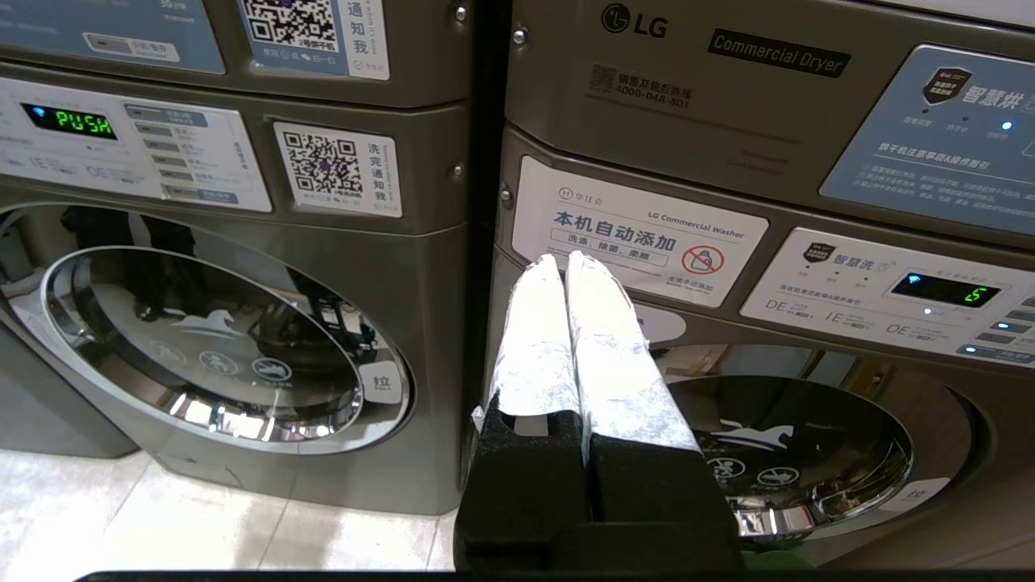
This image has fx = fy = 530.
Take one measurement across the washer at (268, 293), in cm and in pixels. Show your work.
Real span ≈ 49.5 cm
Endpoints: (42, 273), (462, 311)
Apparent span = √((462 - 42)² + (311 - 273)²) = 422 px
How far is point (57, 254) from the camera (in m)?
0.587
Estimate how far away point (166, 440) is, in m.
0.954
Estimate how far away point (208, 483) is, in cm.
113.9
